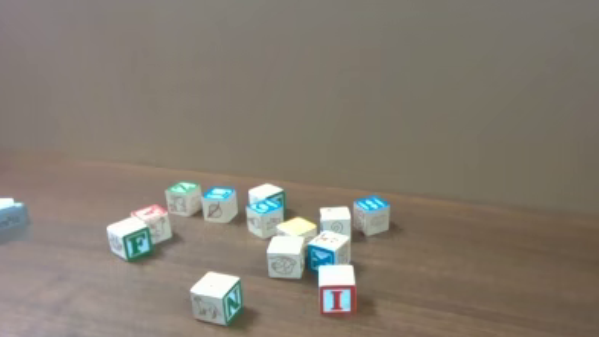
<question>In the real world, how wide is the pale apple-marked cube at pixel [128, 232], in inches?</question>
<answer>around 1.5 in</answer>
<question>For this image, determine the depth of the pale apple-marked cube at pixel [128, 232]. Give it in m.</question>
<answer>around 0.488 m</answer>
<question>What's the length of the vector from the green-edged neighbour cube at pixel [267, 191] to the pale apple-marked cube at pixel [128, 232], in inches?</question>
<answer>around 6.1 in</answer>
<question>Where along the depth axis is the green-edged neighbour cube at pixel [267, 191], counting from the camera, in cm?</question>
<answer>around 57.0 cm</answer>
